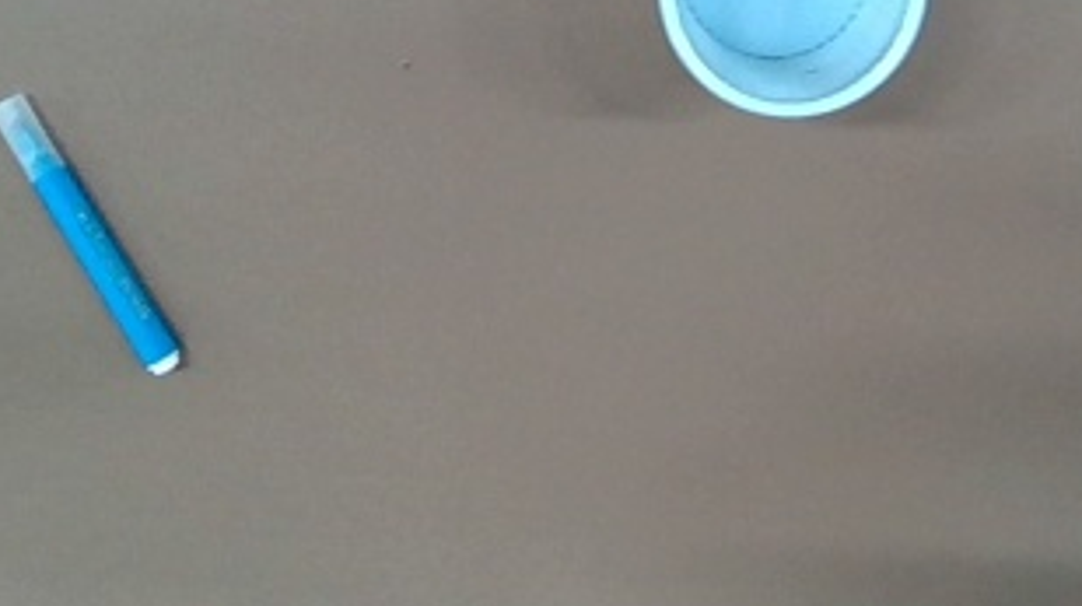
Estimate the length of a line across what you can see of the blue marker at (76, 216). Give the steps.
Real size ≈ 13.4 cm
Endpoints: (3, 98), (171, 370)
Size in the image = √((171 - 3)² + (370 - 98)²) = 320 px
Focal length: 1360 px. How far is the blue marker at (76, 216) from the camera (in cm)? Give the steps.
Distance = focal length · real size / size in the image = 1360 · 13.4 / 320 = 57.0 cm
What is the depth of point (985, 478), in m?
0.606
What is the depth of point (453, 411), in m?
0.599
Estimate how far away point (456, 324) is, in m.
0.589
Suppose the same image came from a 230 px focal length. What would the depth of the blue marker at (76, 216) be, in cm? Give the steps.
Distance = focal length · real size / size in the image = 230 · 13.4 / 320 = 9.6 cm
